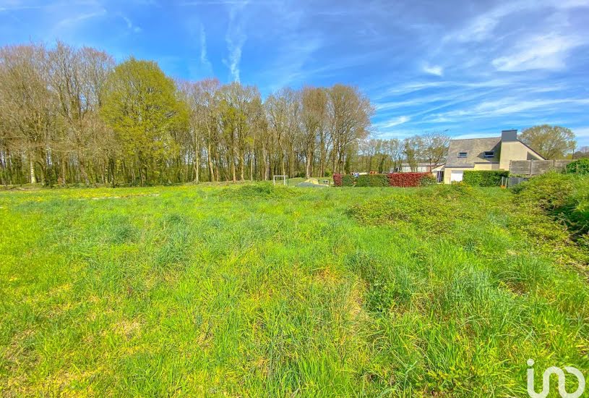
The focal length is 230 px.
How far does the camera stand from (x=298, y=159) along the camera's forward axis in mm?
48562

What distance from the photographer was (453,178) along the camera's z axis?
33.4 metres

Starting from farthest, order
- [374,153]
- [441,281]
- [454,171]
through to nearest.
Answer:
[374,153] → [454,171] → [441,281]

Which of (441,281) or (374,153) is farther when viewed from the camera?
(374,153)

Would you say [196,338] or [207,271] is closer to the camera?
[196,338]

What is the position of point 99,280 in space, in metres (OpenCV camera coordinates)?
(-2.78, 1.16, 3.28)

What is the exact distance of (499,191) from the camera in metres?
15.0

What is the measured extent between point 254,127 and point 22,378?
35.1 m

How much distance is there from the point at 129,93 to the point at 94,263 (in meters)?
25.7

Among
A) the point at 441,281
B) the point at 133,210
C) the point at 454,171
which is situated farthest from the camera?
the point at 454,171

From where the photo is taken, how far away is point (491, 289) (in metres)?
2.58

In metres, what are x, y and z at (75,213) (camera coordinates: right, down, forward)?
(-7.16, 0.46, 7.54)

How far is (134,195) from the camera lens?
15258mm

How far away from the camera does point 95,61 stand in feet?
79.3

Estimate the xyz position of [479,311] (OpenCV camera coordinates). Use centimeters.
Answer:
(186, 113, 232)

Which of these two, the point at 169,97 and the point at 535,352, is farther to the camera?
the point at 169,97

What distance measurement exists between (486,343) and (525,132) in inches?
2537

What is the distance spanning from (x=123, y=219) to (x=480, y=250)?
28.1 feet

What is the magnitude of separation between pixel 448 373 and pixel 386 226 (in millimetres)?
4370

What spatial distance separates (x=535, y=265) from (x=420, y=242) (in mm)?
1577

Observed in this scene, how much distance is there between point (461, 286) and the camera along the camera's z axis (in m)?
2.65

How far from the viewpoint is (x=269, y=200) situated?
11.7 m

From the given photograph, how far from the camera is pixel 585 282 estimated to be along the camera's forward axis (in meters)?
3.00
